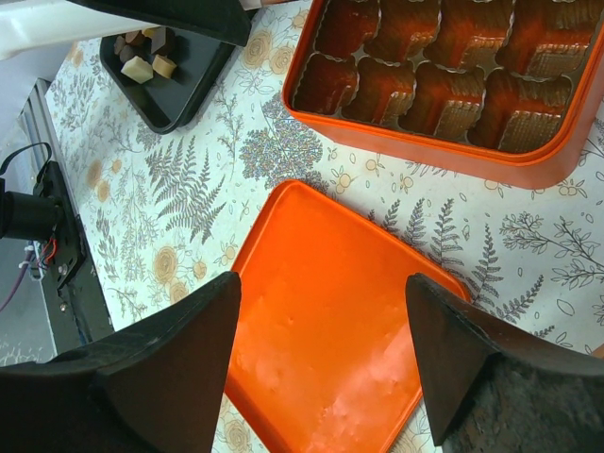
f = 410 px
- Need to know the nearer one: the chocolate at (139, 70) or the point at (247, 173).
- The nearer one is the point at (247, 173).
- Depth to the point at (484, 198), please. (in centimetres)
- It's about 25.0 centimetres away.
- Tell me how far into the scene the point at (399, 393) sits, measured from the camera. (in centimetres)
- That's 26.1 centimetres.
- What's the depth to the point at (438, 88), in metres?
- 0.258 metres, roughly.
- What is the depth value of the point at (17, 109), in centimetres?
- It's 76.7 centimetres away.
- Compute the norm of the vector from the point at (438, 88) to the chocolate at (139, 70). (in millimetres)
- Roughly 382 millimetres in a straight line.
